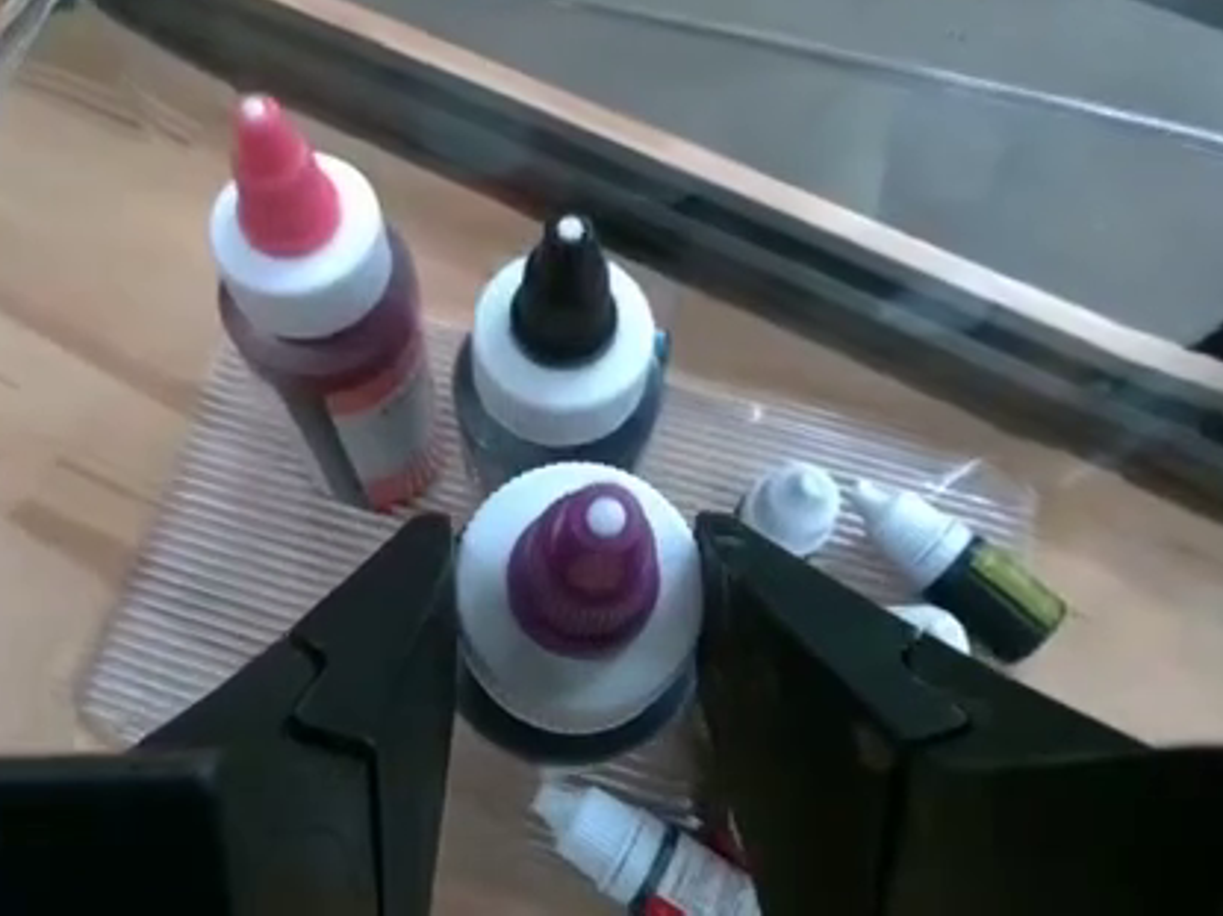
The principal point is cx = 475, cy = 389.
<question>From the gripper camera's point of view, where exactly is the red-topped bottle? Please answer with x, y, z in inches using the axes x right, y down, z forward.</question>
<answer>(-1.0, -0.5, 5.9)</answer>
